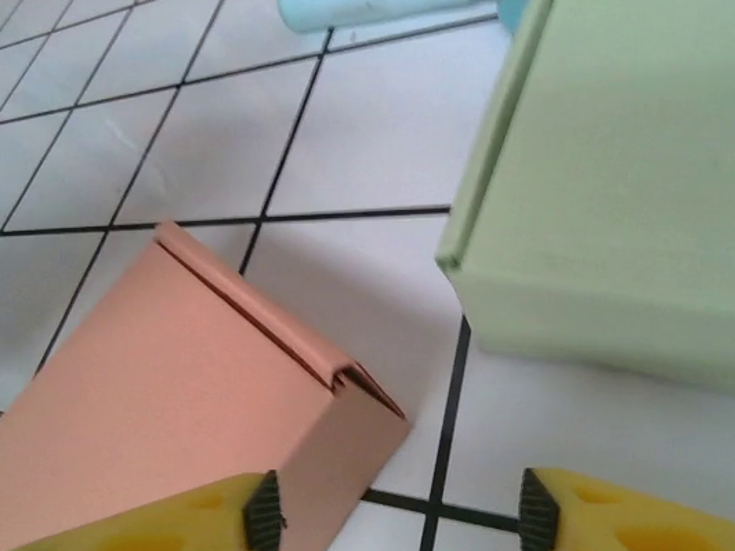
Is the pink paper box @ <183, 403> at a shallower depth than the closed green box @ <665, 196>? No.
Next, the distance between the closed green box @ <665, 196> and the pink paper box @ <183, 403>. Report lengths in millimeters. About 131 mm.
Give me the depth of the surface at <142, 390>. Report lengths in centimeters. About 15.8 cm.
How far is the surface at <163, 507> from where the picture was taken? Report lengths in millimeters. About 75 mm.
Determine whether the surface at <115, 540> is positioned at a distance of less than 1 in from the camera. No.
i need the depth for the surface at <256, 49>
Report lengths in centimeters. About 30.9 cm.
